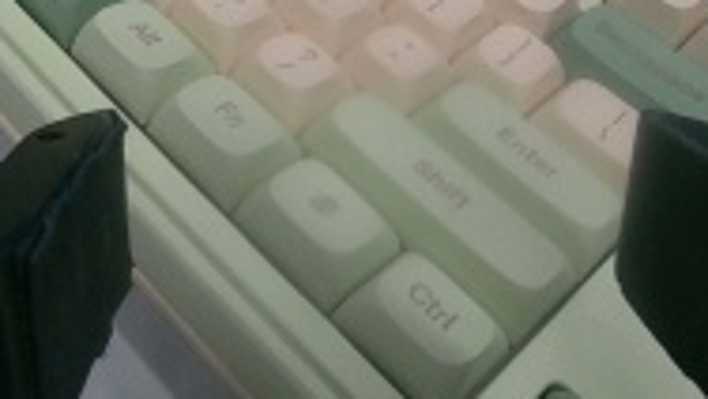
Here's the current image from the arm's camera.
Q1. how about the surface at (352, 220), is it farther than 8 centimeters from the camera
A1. Yep

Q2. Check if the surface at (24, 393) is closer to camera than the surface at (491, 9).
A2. Yep

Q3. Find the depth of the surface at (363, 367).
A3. In camera coordinates, the surface at (363, 367) has a depth of 12.5 centimeters.

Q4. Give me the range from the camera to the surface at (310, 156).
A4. The surface at (310, 156) has a depth from the camera of 14.4 centimeters.

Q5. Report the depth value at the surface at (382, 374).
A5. The surface at (382, 374) has a depth from the camera of 12.8 centimeters.

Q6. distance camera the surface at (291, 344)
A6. In this image, the depth of the surface at (291, 344) is roughly 12.6 centimeters.

